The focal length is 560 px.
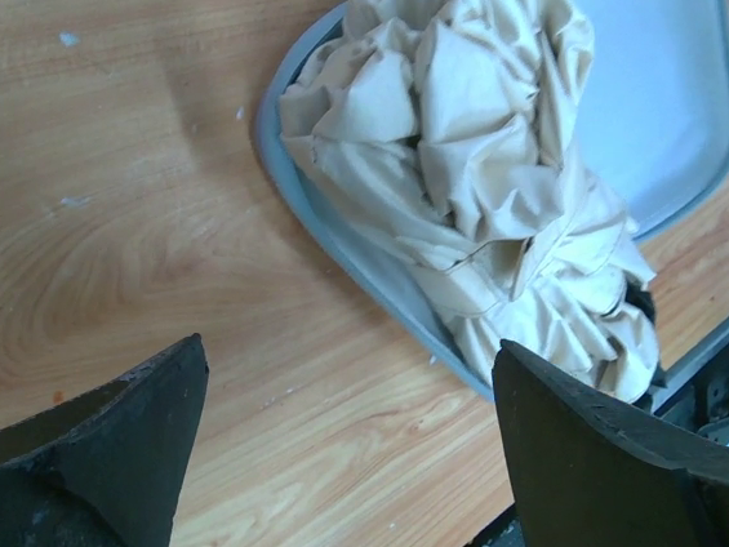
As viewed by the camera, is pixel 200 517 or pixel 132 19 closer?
pixel 132 19

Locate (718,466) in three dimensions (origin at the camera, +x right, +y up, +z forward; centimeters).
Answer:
(4.6, -2.5, 7.2)

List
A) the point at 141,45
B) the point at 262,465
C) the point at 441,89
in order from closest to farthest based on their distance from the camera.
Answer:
the point at 441,89 → the point at 141,45 → the point at 262,465

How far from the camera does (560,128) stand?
0.474ft

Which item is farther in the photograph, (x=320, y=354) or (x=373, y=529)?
(x=373, y=529)

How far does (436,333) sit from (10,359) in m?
0.134

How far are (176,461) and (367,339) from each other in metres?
0.096

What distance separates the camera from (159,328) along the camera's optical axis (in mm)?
161

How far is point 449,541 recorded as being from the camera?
0.251 m

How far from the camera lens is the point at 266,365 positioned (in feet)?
0.601

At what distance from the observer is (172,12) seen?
5.94 inches

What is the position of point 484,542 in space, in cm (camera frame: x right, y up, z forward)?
(5.8, -13.1, 26.8)

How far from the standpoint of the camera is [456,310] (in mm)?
181

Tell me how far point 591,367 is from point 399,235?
3.98 inches

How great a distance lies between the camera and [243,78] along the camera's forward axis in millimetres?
165

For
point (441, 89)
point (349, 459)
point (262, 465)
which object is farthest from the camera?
point (349, 459)

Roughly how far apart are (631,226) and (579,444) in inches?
5.37

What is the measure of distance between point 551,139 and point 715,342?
0.323m

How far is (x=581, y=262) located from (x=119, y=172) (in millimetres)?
142

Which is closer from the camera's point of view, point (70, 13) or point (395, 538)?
point (70, 13)

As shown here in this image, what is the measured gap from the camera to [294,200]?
17.5 cm

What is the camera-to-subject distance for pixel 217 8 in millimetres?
158

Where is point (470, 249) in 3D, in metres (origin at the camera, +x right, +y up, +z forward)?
(0.028, 0.006, 0.150)
